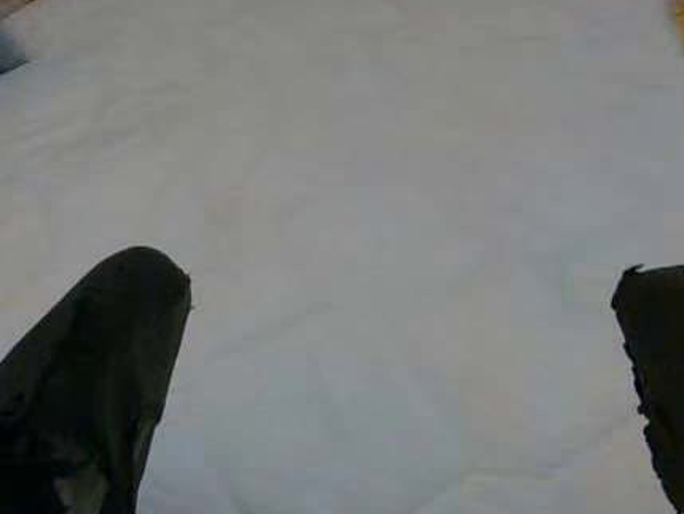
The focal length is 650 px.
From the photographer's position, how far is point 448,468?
0.952 feet

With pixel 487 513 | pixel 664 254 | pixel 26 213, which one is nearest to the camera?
pixel 487 513

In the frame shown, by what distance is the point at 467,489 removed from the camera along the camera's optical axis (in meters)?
0.284

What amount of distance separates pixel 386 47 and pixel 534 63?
0.431ft

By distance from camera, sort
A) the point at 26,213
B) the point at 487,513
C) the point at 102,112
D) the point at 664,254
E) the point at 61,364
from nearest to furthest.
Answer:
the point at 61,364
the point at 487,513
the point at 664,254
the point at 26,213
the point at 102,112

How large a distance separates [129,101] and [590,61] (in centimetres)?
38.3

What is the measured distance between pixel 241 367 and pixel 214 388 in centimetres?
1.7

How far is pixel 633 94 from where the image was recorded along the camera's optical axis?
45.9cm

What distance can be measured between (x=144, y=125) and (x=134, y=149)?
0.034 metres

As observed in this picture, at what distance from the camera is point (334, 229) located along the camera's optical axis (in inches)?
15.83

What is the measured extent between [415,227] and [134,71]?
34.7cm

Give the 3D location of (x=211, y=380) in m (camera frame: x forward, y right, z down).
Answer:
(0.337, -0.068, 0.064)

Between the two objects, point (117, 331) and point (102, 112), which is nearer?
point (117, 331)

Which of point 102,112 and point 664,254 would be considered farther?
point 102,112

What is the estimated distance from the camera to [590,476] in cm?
27.8

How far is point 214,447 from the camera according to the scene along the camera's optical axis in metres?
0.316

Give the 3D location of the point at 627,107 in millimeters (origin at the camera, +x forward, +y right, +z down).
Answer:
(450, 202, -105)

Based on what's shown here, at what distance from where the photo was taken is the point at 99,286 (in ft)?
0.285

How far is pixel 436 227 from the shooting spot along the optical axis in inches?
15.40

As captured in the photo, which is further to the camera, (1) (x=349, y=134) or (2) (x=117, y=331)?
(1) (x=349, y=134)

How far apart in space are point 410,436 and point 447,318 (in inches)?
2.72

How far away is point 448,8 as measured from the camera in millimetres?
606

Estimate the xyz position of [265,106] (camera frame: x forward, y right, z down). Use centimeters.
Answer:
(52.1, -6.3, -12.2)
